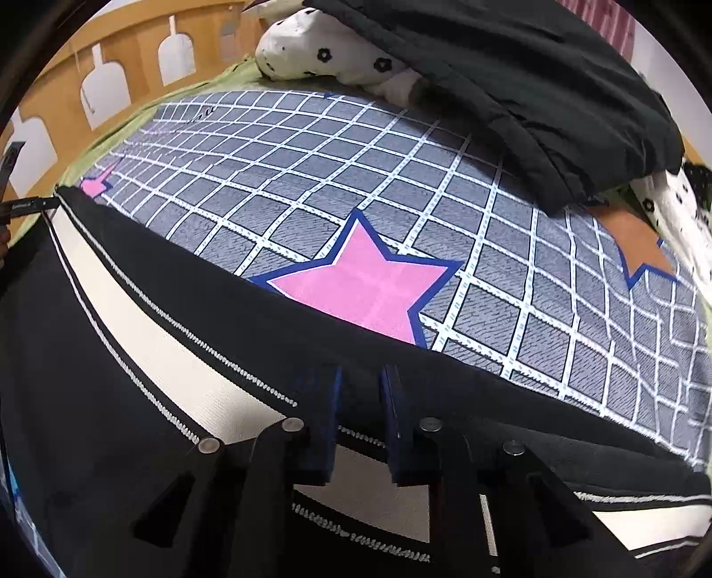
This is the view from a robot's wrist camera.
Query: As seen in the photo, which lies farther from the camera: pixel column 536, row 278 or pixel column 436, row 368?
Result: pixel column 536, row 278
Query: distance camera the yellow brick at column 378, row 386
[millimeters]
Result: no yellow brick in view
Query: Between pixel column 274, row 326 and the grey white-checked mat at column 311, row 155, which is nearer the lens?
Result: pixel column 274, row 326
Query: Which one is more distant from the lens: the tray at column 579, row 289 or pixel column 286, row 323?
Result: tray not visible
Query: Estimate the distance from the camera to pixel column 231, row 198. [millimeters]
Result: 194 mm
